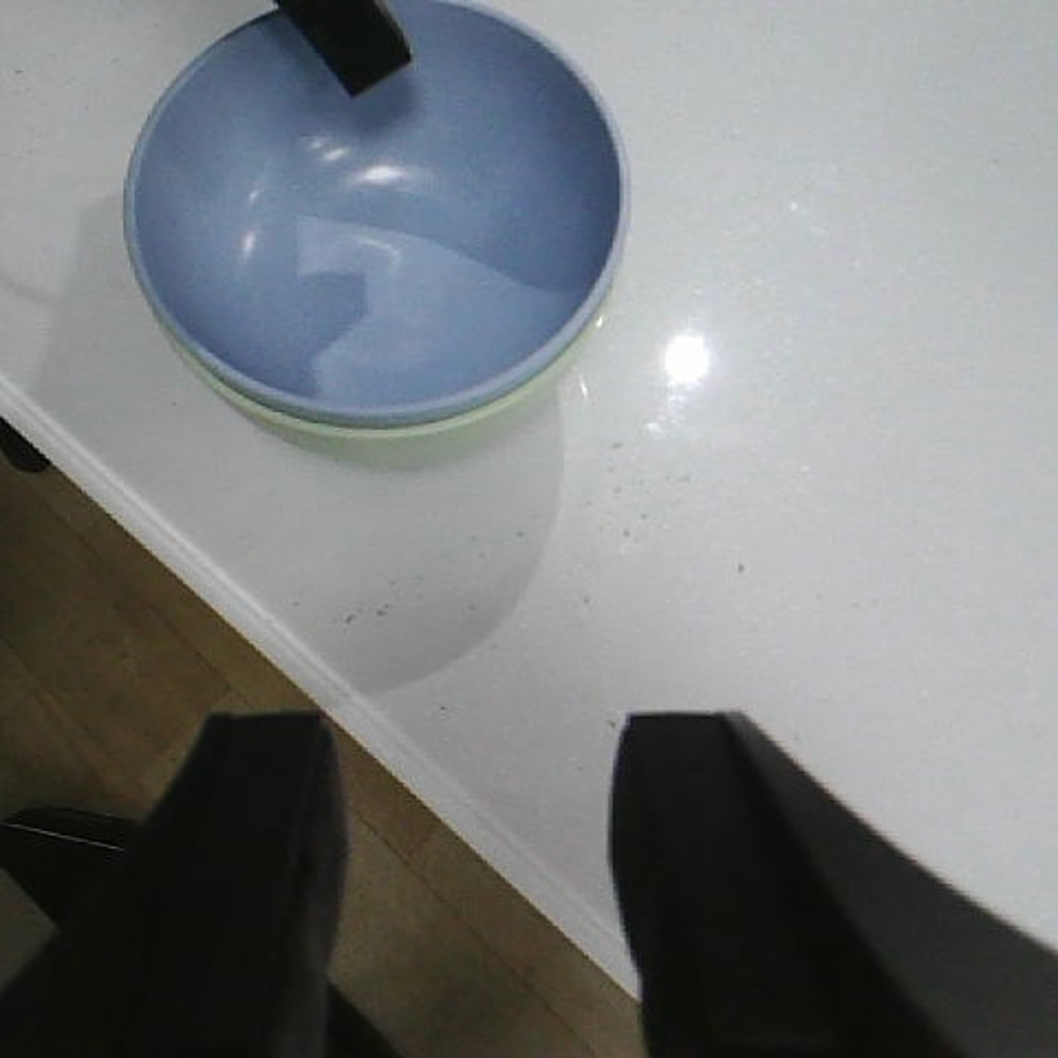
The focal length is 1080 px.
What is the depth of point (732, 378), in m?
0.345
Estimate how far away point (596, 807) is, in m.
0.292
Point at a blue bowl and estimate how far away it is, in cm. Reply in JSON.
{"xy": [378, 258], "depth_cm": 34.9}
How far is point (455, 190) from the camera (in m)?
0.347
